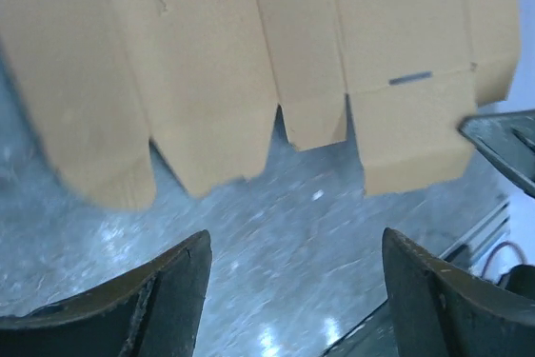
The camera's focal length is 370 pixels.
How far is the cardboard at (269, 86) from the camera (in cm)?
23.6
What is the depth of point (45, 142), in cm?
18.2
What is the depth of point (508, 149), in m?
0.269
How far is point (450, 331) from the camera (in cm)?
8.3
